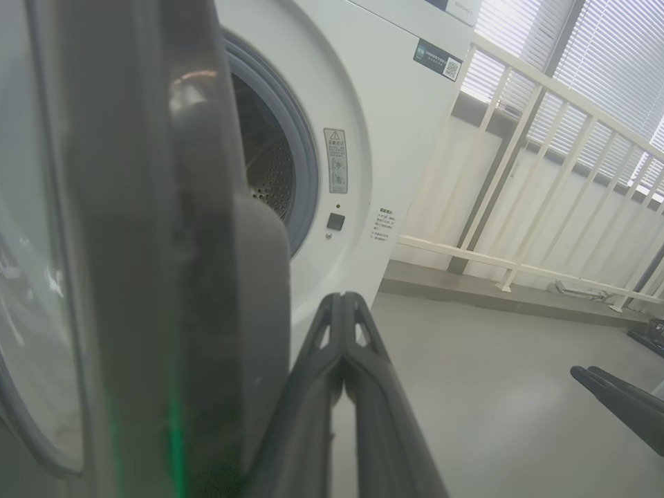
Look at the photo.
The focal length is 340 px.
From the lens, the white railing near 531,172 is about 1.6 m away.
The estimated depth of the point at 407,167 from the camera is 0.5 m.
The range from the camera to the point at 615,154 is 1.7 m.
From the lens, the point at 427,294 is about 1.6 m away.
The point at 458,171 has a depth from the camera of 1.6 m.
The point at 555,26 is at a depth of 1.4 m.
